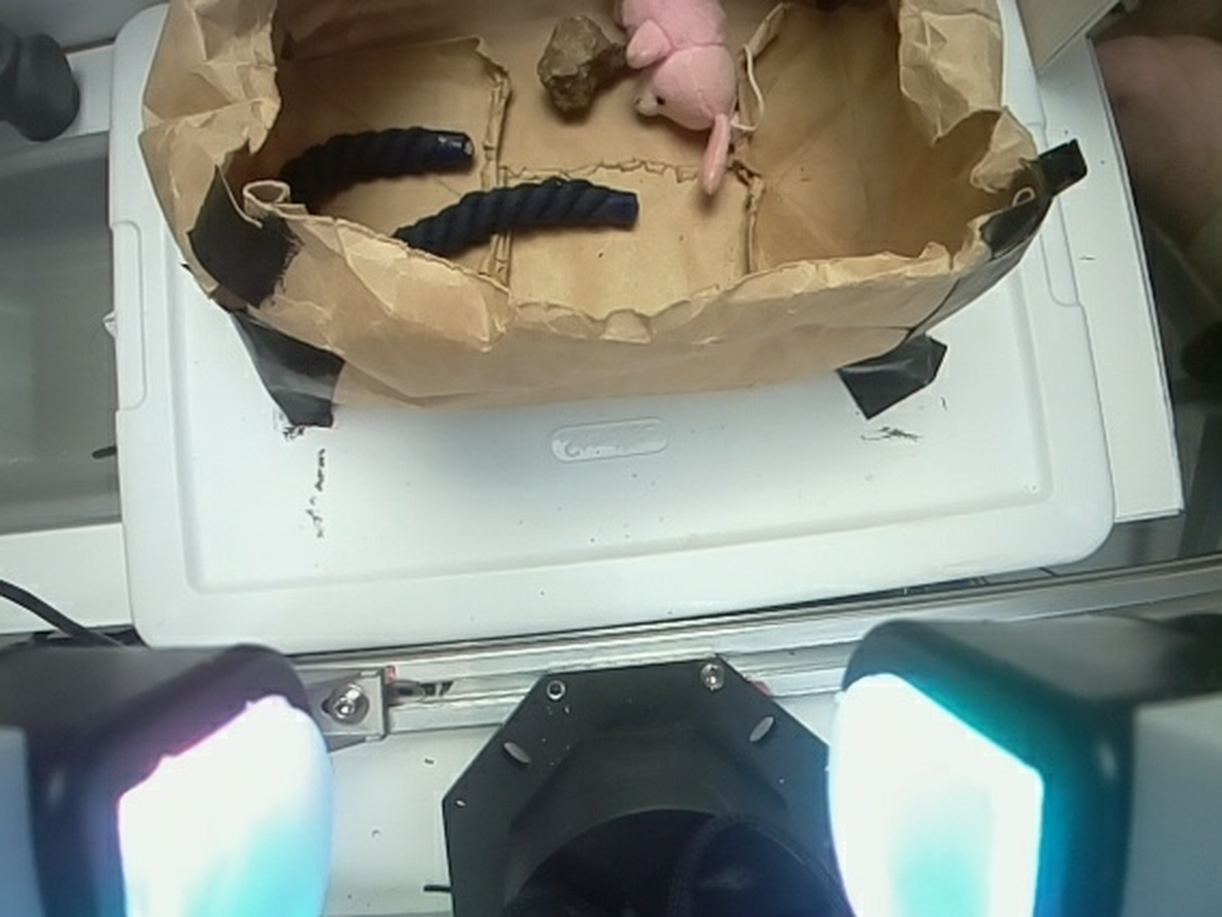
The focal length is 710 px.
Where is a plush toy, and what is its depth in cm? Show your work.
Position in the image: (671, 16)
Edge pixels: (640, 82), (731, 57)
Size in pixels = sqrt((731 - 640)^2 + (82 - 57)^2) = 94 px
Physical size ≈ 3.8 cm
Depth = focal length * physical size / size in pixels = 710 * 3.8 / 94 = 28.7 cm
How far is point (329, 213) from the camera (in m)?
0.307
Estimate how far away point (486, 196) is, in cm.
29.0
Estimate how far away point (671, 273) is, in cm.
30.5
